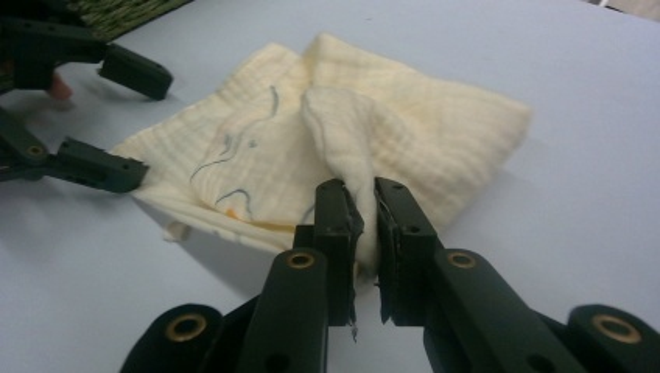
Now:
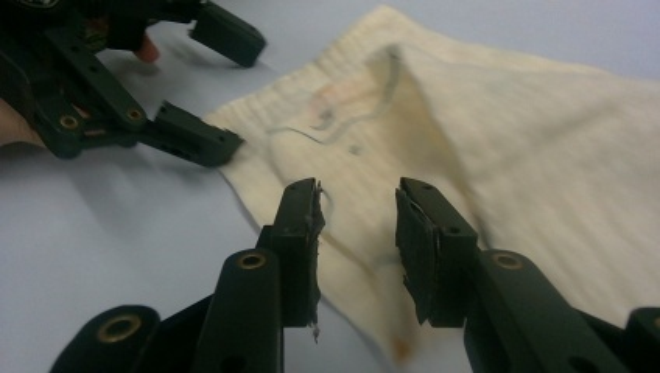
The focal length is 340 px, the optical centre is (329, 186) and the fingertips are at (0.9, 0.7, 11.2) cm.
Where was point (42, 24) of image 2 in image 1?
out of view
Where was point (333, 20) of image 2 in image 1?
[233, 56]
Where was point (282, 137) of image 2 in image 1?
[187, 162]
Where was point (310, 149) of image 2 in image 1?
[214, 171]
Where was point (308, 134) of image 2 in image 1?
[211, 157]
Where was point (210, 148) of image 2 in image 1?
[116, 176]
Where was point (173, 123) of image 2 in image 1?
[76, 156]
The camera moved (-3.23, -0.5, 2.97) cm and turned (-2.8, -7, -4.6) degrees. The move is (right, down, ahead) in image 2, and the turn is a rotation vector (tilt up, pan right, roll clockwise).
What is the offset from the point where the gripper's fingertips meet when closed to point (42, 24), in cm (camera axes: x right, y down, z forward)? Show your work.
In image 1: out of view, so can't triangulate
Depth by eye ≈ 13.2 cm
Right of the camera = (x − centre x) × depth ÷ focal length = (42 − 329) × 13.2 ÷ 340 = -11.1 cm
Down from the camera = (y − centre y) × depth ÷ focal length = (24 − 186) × 13.2 ÷ 340 = -6.3 cm
Offset = (right, down, depth) − fingertips = (-11.1, -6.3, 13.2) − (0.9, 0.7, 11.2) = (-12.0, -7.0, 2.0) cm
Between the fingers? no
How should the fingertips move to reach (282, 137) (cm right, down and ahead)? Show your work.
In image 1: (187, 162)
Lens distortion: small
With the camera's turn undone = (187, 162) rotated by (2.8, 7, 4.6) degrees = (236, 137)
Disparity in x = 236 − 282 = -46 px
Pixels from centre = 236 − 329 = -93 px
Depth = (focal length × move right − pixels from centre × move ahead) ÷ disparity = (340 × (-3.23) − (-93) × 2.97) ÷ (-46) = (-1098.2 − (-276.21)) ÷ (-46) = -821.99 ÷ (-46) = 17.9 cm
Right of the camera = (x − centre x) × depth ÷ focal length = (282 − 329) × 17.9 ÷ 340 = -2.5 cm
Down from the camera = (y − centre y) × depth ÷ focal length = (137 − 186) × 17.9 ÷ 340 = -2.6 cm
Offset = (right, down, depth) − fingertips = (-2.5, -2.6, 17.9) − (0.9, 0.7, 11.2) = (-3.4, -3.3, 6.7) cm
Between the fingers? no
